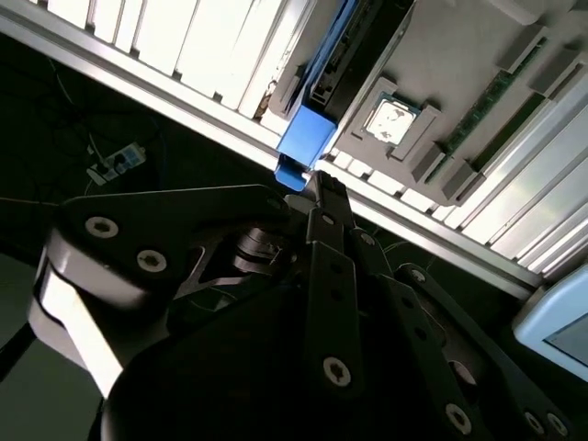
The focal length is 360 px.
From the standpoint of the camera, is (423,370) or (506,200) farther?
(506,200)

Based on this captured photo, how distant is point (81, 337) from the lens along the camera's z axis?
0.08 metres

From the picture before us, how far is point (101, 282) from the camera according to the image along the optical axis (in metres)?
0.07

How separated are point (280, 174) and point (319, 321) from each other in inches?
4.64

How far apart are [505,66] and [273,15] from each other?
186 mm

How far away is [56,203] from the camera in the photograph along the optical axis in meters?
1.39

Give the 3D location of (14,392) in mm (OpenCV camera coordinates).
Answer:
(-1068, 668, 1380)

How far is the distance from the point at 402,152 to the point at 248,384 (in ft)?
0.97

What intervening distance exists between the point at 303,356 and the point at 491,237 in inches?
15.04

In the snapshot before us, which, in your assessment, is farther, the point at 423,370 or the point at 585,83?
the point at 585,83

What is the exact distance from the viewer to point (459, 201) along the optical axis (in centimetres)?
33.4

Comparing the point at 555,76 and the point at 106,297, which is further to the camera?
the point at 555,76

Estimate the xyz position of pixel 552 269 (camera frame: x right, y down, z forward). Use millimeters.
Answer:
(290, 57, 402)

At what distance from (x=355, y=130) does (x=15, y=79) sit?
4.307 ft

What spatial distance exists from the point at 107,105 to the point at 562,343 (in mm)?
1297

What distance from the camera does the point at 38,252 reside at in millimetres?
1522

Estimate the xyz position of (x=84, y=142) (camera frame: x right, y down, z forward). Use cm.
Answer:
(-72.0, -26.3, 124.9)

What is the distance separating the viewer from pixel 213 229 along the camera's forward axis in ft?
0.32

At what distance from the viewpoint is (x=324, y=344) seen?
0.234 ft

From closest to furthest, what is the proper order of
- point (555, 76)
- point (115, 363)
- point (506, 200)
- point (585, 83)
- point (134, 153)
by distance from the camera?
point (115, 363) → point (555, 76) → point (585, 83) → point (506, 200) → point (134, 153)

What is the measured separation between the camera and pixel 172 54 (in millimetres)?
312

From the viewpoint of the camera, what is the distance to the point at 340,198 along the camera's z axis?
14.7 centimetres

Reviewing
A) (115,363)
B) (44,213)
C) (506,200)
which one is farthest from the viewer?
(44,213)
